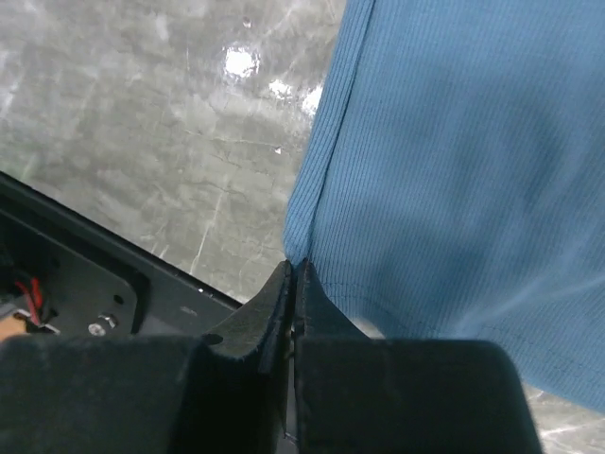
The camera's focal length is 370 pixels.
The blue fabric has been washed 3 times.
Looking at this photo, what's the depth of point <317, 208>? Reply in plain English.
I'd say 15 cm.
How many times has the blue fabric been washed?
3 times
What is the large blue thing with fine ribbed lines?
It is a piece of blue cloth.
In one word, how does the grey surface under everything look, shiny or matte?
Shiny
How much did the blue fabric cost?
Can't tell from the photo.
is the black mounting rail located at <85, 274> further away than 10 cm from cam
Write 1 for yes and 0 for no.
1
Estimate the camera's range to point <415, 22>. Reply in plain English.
It's 11 cm away.
